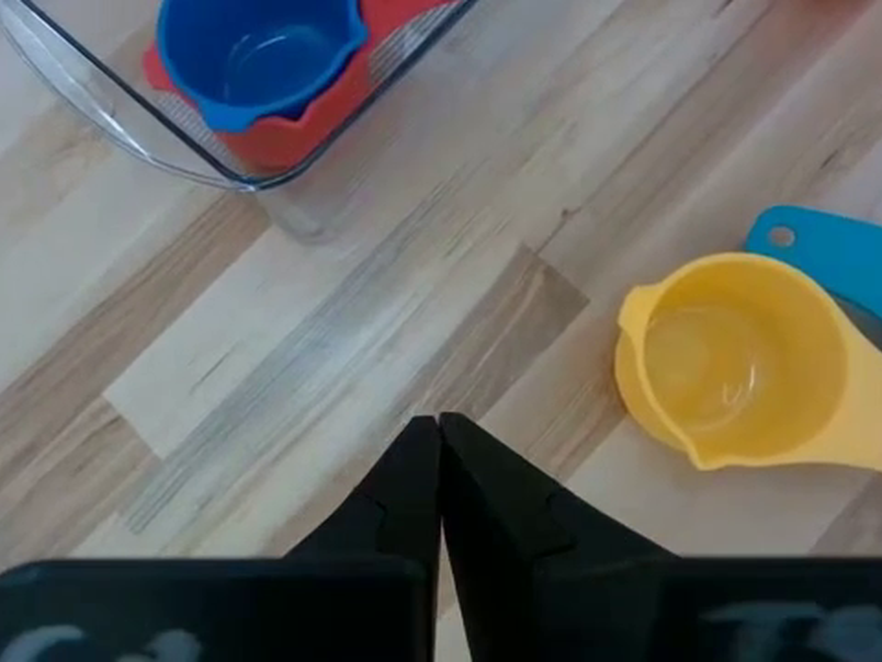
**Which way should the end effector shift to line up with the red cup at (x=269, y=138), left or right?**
The answer is left.

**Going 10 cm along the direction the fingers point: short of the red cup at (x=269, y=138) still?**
yes

